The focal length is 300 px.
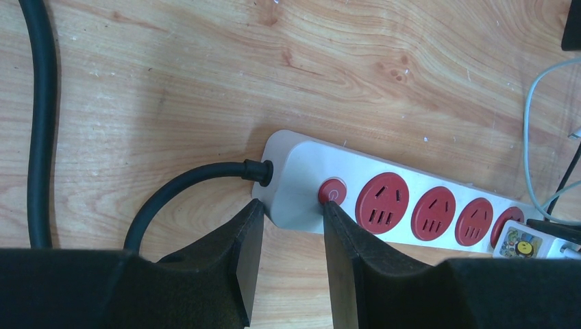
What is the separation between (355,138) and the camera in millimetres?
183

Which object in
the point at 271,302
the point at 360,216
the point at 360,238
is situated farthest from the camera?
the point at 271,302

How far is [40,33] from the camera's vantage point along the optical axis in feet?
0.352

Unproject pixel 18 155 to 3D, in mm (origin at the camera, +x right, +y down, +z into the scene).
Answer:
(-112, -5, 118)

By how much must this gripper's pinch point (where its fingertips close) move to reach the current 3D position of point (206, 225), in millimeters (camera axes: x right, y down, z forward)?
(-47, 13, 9)

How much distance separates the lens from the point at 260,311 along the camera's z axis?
189 mm

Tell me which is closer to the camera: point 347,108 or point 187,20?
point 187,20

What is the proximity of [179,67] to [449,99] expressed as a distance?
0.582 feet

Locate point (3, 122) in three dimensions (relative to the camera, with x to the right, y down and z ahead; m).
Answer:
(-0.114, -0.018, 0.114)

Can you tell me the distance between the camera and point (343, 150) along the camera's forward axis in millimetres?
147

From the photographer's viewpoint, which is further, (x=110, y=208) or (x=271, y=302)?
(x=271, y=302)

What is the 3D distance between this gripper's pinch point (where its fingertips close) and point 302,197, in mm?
8

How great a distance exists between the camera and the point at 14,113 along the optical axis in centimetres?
11.4

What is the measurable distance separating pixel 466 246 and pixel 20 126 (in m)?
0.260

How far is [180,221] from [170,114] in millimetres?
55

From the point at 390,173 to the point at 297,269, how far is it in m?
0.086

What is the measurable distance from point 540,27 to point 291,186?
24.0cm

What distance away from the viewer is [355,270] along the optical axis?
0.069 meters

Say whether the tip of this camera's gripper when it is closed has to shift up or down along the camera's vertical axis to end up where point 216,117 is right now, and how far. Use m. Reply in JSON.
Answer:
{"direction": "up", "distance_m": 0.043}

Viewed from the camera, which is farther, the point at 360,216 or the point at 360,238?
the point at 360,216

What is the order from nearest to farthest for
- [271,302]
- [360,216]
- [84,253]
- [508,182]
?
[84,253] < [360,216] < [271,302] < [508,182]

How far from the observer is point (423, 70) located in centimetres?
19.1

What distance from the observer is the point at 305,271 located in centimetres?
19.5

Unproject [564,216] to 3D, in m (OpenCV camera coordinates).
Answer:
(0.300, 0.055, 0.325)

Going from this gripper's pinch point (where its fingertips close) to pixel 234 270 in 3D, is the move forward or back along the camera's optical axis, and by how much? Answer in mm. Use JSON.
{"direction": "back", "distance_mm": 75}

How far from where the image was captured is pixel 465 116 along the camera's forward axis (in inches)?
8.58

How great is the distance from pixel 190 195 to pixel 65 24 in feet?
0.284
